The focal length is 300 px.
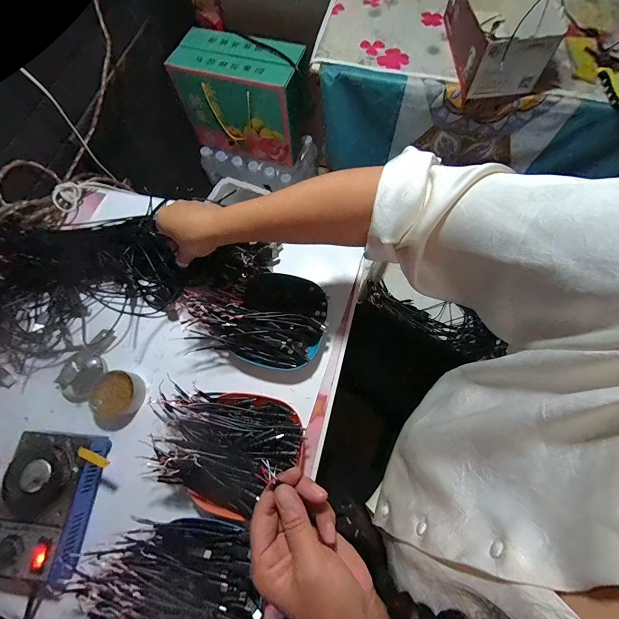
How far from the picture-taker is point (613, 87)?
0.552 meters

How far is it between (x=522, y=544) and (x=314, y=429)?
248 mm

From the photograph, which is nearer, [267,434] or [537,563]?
[537,563]

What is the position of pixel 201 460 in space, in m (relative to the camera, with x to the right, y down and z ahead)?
(-0.124, 0.173, 0.341)

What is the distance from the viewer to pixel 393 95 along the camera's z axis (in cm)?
60.5

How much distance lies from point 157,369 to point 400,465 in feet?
1.176

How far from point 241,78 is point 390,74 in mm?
357

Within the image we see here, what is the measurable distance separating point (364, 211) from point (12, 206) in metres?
0.574

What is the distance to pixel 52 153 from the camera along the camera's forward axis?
1.733 ft

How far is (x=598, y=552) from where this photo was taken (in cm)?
15.1

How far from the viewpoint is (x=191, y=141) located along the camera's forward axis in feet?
3.017

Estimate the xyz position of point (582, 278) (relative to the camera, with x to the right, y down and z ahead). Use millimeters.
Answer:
(167, -19, 182)

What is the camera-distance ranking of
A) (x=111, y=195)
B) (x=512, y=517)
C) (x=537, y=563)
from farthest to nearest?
(x=111, y=195), (x=512, y=517), (x=537, y=563)

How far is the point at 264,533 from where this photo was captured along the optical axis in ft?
0.761

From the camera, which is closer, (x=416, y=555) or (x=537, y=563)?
(x=537, y=563)

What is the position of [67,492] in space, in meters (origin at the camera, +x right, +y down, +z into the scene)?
(-0.290, 0.219, 0.355)

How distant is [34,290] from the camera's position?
18.72 inches

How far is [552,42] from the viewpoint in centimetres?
47.9

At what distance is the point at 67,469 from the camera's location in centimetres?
35.9

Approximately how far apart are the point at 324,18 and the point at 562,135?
1.865 ft

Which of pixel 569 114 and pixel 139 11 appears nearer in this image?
pixel 569 114

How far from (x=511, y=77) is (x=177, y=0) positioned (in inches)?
31.82

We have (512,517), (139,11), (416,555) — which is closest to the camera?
(512,517)
